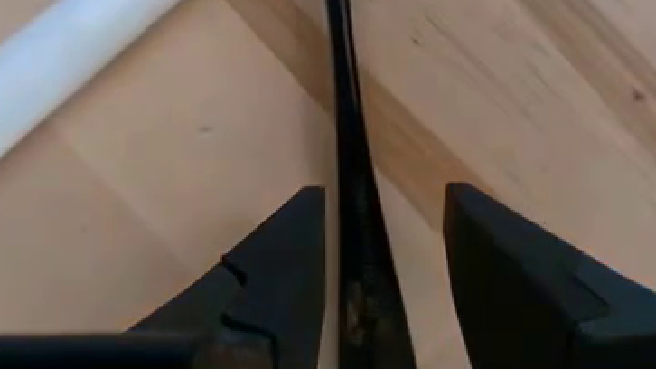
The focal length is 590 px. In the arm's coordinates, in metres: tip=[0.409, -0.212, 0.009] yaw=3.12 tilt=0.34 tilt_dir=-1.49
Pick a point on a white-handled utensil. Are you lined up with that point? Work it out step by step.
White-handled utensil: pixel (31, 82)
Spot straight below the gripper: (384, 196)
Error right in the image ≈ -0.073 m
Error up in the image ≈ 0.023 m
Image right, in the arm's axes = (cos(yaw), sin(yaw)) = (cos(3.12), sin(3.12)) = (-1.000, 0.022)
Image up, in the arm's axes = (-sin(yaw), cos(yaw)) = (-0.022, -1.000)
Move = error right × image right + error up × image up = -0.073 × (-1.000, 0.022) + 0.023 × (-0.022, -1.000) = (0.072, -0.025) m
Goal = tip + move = (0.409, -0.212) + (0.072, -0.025) = (0.481, -0.237) m
Length of the move = √(0.072² + (-0.025)²) = 0.076 m
Lined up (within 0.02 m)? 0.076 ≥ 0.02, so no
